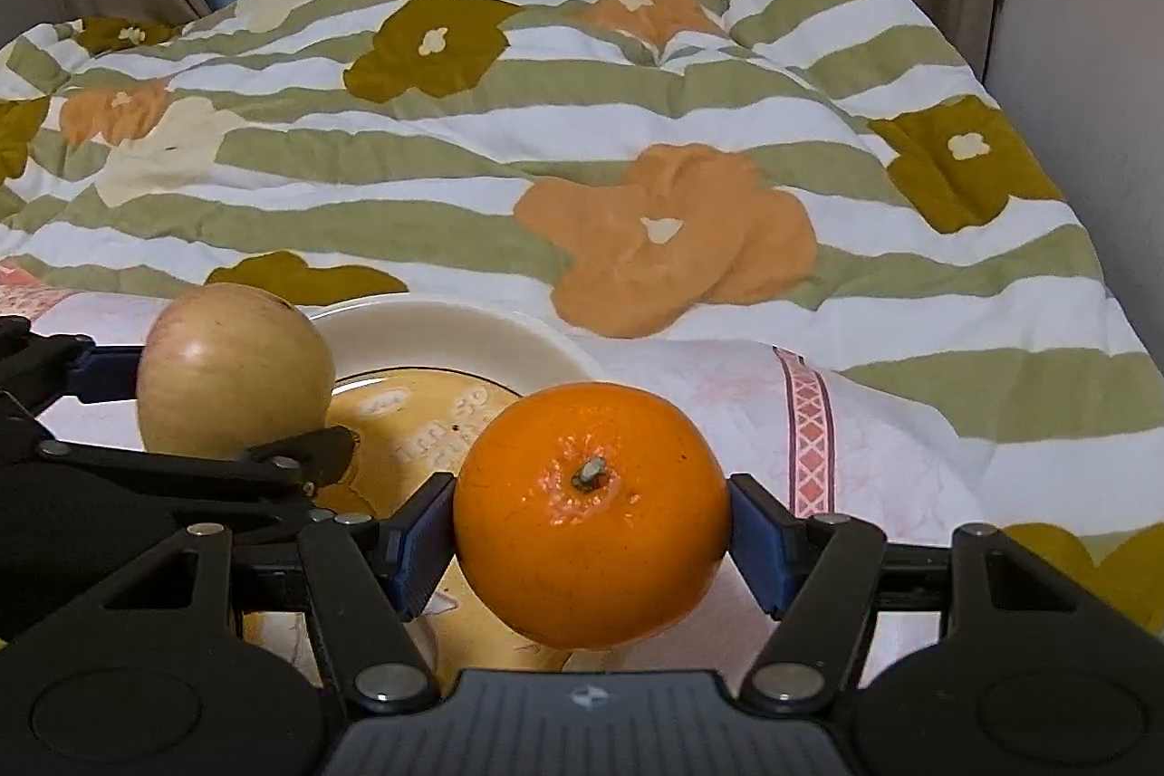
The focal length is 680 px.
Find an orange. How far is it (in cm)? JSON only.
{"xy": [589, 494], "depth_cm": 11.6}
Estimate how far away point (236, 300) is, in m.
0.185
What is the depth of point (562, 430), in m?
0.126
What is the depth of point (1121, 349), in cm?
43.1
